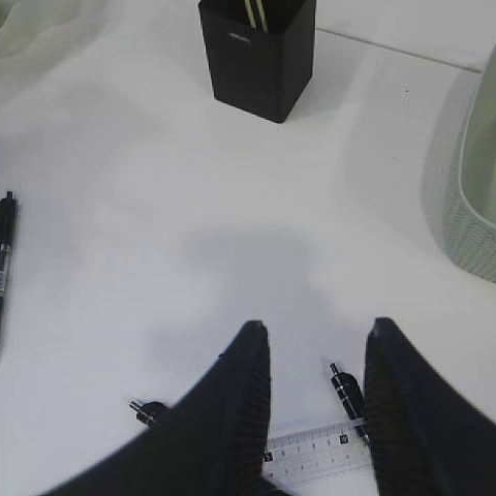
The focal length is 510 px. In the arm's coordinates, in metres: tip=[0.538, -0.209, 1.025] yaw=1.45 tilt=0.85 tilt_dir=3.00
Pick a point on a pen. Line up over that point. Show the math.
Pen: pixel (348, 391)
Spot straight below the gripper: (299, 414)
Gap right in the image ≈ 0.035 m
Gap up in the image ≈ 0.014 m
Image right, in the arm's axes = (cos(yaw), sin(yaw)) = (cos(1.45), sin(1.45)) = (0.121, 0.993)
Image up, in the arm's axes = (-sin(yaw), cos(yaw)) = (-0.993, 0.121)
Move = gap right × image right + gap up × image up = 0.035 × (0.121, 0.993) + 0.014 × (-0.993, 0.121) = (-0.010, 0.036) m
Target = tip + move = (0.538, -0.209) + (-0.010, 0.036) = (0.528, -0.173) m
Length of the move = √((-0.010)² + 0.036²) = 0.037 m
Lined up before the move (within 0.02 m)? 0.037 ≥ 0.02, so no
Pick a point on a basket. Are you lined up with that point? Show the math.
Basket: pixel (453, 207)
Spot straight below the gripper: (299, 414)
Gap right in the image ≈ 0.109 m
Gap up in the image ≈ 0.134 m
Image right, in the arm's axes = (cos(yaw), sin(yaw)) = (cos(1.45), sin(1.45)) = (0.121, 0.993)
Image up, in the arm's axes = (-sin(yaw), cos(yaw)) = (-0.993, 0.121)
Move = gap right × image right + gap up × image up = 0.109 × (0.121, 0.993) + 0.134 × (-0.993, 0.121) = (-0.120, 0.124) m
Target = tip + move = (0.538, -0.209) + (-0.120, 0.124) = (0.418, -0.085) m
Length of the move = √((-0.120)² + 0.124²) = 0.173 m
Lined up (within 0.02 m)? 0.173 ≥ 0.02, so no
